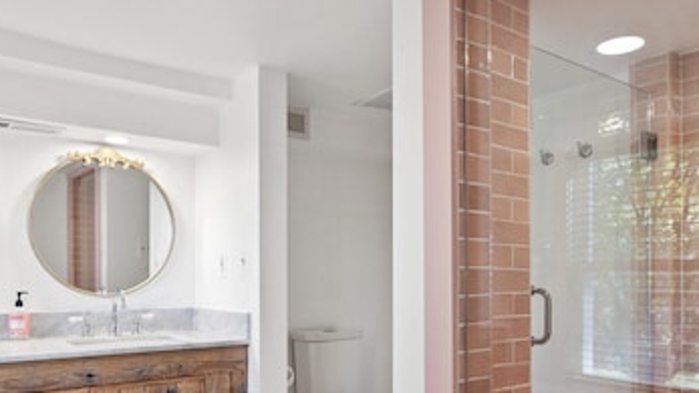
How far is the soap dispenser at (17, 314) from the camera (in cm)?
251.0
